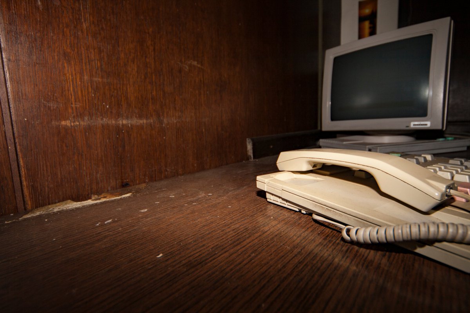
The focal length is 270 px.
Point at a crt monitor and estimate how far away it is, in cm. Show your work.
Location: (389, 81)
Edges: (321, 111), (449, 54)
Apparent span = sqrt((449 - 321)^2 + (111 - 54)^2) = 140 px
Physical span ≈ 34.7 cm
Depth = focal length * physical span / apparent span = 270 * 34.7 / 140 = 66.9 cm
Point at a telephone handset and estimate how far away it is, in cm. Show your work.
Location: (381, 169)
Edges: (281, 153), (454, 188)
Apparent span = sqrt((454 - 281)^2 + (188 - 153)^2) = 177 px
Physical span ≈ 19.7 cm
Depth = focal length * physical span / apparent span = 270 * 19.7 / 177 = 30.1 cm
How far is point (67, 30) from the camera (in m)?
0.428
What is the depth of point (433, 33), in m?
0.611
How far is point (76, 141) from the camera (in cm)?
44.1
